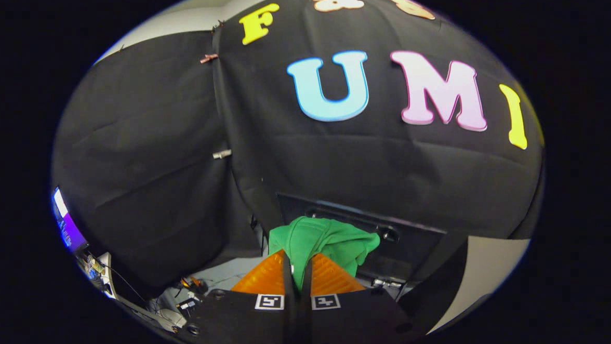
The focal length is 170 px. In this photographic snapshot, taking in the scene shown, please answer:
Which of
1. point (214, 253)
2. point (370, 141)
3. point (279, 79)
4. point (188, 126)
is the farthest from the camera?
point (214, 253)

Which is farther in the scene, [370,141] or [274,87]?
[274,87]

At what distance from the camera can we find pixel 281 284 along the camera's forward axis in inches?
3.05

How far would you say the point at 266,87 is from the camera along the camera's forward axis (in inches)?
26.58

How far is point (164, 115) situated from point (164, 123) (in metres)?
0.055

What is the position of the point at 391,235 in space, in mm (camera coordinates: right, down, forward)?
(146, 121, 242)

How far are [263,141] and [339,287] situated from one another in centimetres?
81.1

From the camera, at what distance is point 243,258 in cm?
110.0

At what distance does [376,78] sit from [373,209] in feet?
1.943

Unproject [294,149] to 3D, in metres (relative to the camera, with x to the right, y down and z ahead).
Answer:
(-0.049, -0.113, 0.749)

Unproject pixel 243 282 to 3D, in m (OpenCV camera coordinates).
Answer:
(-0.036, 0.075, 0.075)

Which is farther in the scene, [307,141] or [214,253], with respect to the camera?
[214,253]

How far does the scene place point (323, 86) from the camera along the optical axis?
565 mm

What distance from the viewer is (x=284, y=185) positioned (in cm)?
86.5

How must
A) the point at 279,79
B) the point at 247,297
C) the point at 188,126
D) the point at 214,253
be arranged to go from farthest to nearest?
the point at 214,253, the point at 188,126, the point at 279,79, the point at 247,297

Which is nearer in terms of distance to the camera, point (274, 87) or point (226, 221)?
point (274, 87)

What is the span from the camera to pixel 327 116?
2.019 feet

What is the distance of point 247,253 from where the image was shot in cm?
111.1

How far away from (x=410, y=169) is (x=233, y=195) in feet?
3.164

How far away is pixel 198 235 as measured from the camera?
2.738 ft

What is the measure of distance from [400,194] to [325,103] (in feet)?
1.619

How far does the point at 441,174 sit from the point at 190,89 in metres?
1.250

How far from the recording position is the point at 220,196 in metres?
0.925
